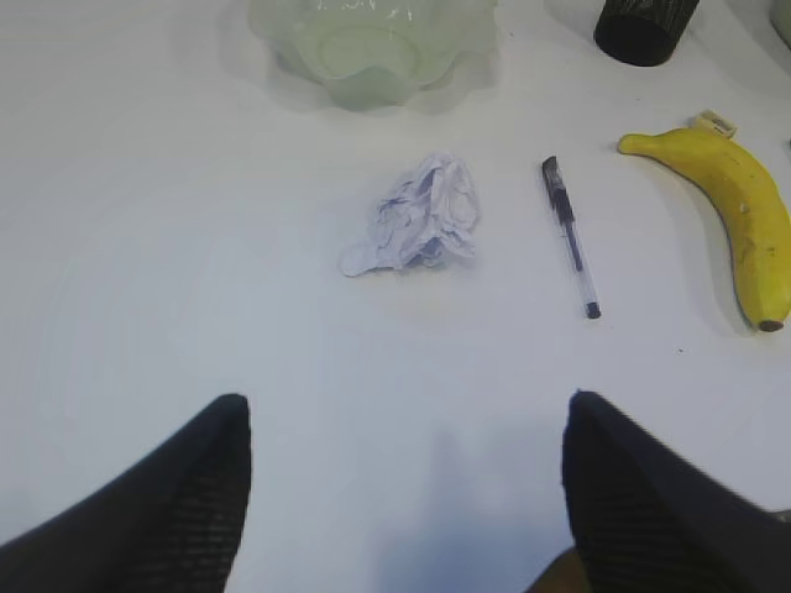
Relative to the end effector, the paper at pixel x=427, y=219 falls on the right.
The off-center distance of the pen from the gripper centerline is 4.7 inches right.
Counting only the direction the gripper points, the pen is ahead of the jaw tips by 14.0 inches.
